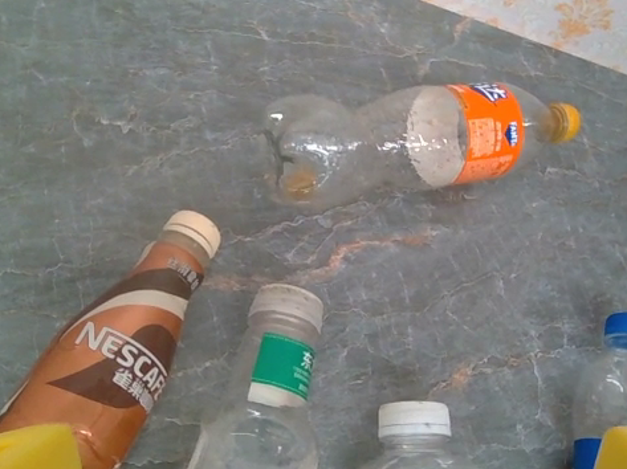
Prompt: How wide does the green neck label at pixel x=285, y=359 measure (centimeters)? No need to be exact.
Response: 3 centimeters

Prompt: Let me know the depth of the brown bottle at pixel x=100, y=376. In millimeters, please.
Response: 224 millimeters

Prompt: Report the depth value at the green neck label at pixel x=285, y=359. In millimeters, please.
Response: 263 millimeters

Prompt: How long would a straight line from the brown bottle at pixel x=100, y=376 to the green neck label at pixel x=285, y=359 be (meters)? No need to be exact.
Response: 0.09 meters

